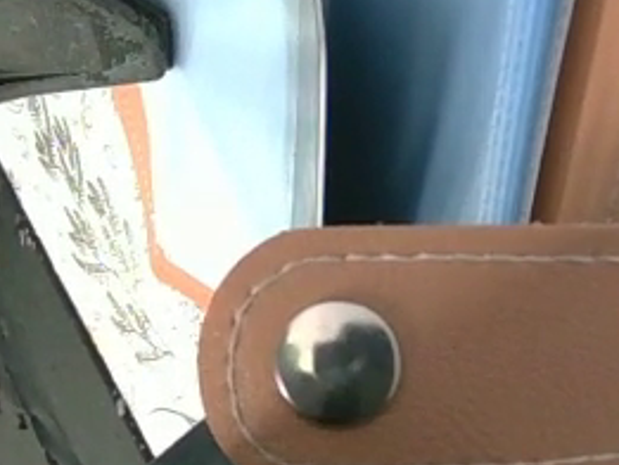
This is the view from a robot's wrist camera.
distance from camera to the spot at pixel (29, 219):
340 mm
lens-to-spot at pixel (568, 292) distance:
80 mm
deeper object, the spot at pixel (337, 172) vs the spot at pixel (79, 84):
the spot at pixel (79, 84)
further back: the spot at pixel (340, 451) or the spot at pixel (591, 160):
the spot at pixel (591, 160)
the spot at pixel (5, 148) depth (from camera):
343 mm
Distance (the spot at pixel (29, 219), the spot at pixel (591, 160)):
266 mm
